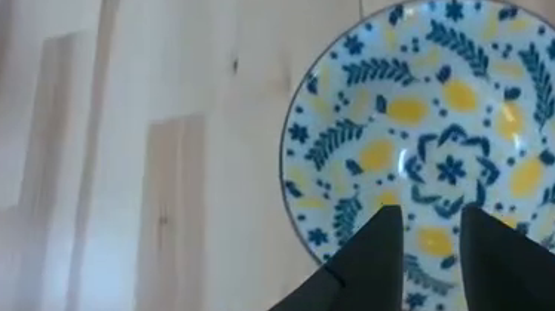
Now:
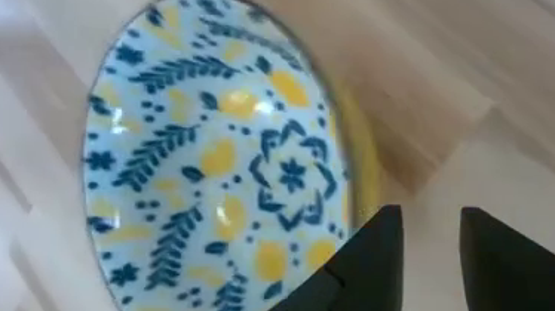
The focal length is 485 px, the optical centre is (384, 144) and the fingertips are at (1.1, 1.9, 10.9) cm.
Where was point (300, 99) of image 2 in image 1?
[467, 105]
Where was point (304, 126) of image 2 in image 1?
[467, 129]
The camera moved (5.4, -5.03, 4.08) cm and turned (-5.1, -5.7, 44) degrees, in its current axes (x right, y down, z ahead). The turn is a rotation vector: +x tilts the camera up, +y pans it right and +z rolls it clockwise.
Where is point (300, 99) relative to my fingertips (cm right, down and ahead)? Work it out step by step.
In image 1: (467, 105)
Lens distortion: small
Corrected for the turn = (467, 105) rotated by (5.1, 5.7, -44) degrees = (446, -2)
Parallax in x = 446 - 300 = 146 px
Pixels from centre = 446 - 384 = 62 px
Depth = (focal length * move right - pixels from centre * move ahead) / parallax = (485 * 5.4 - 62 * 4.08) / 146 = (2619 - 252.96) / 146 = 2366.04 / 146 = 16.2 cm
Right of the camera = (x - centre x) * depth / focal length = (300 - 384) * 16.2 / 485 = -2.8 cm
Down from the camera = (y - centre y) * depth / focal length = (99 - 144) * 16.2 / 485 = -1.5 cm
From the fingertips = (right, down, depth) - fingertips = (-2.8, -1.5, 16.2) - (1.1, 1.9, 10.9) = (-3.9, -3.4, 5.3) cm
Would closing now pinch that exact spot? no
